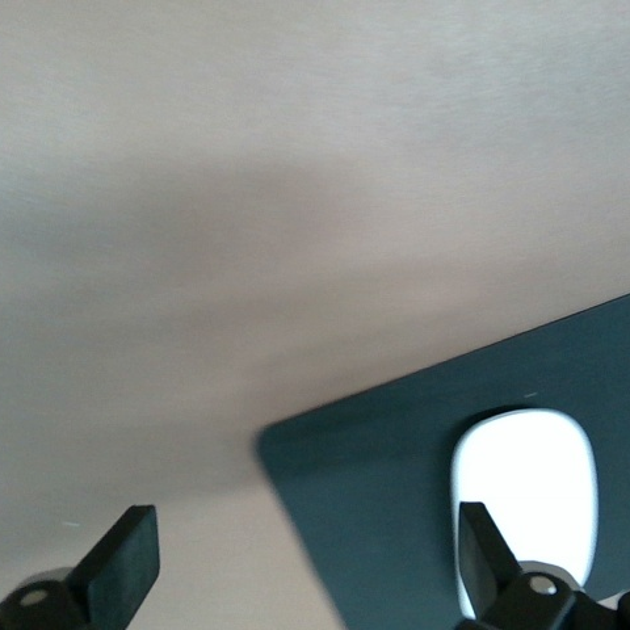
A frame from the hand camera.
Question: how much do we shift the wrist sideways to center the fingers on the white mouse
[mm]
Answer: Right 88 mm.

Question: The white mouse — how far ahead of the fingertips along the approach axis (mm)?
Answer: 53 mm.

